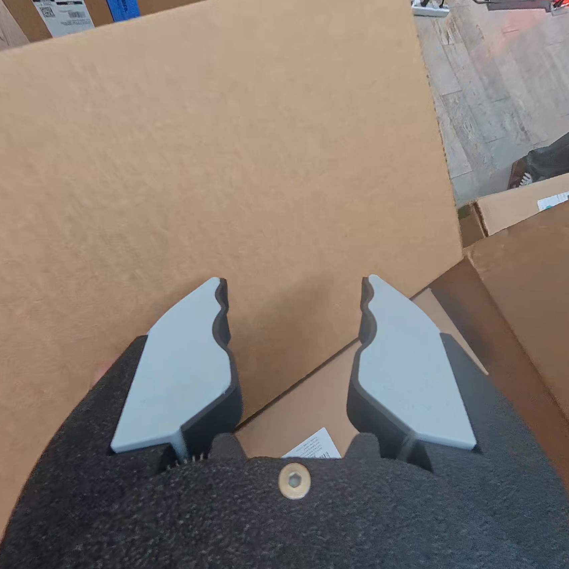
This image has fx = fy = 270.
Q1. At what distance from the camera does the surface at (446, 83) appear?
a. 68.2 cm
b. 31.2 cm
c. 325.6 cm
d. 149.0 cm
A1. d.

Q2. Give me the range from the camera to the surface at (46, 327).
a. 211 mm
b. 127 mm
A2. b.

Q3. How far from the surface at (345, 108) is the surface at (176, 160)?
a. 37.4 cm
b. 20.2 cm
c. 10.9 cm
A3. c.

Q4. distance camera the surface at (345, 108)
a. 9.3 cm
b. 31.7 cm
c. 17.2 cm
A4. c.

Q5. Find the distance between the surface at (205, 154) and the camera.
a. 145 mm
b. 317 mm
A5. a.

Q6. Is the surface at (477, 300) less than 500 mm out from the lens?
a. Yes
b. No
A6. a.

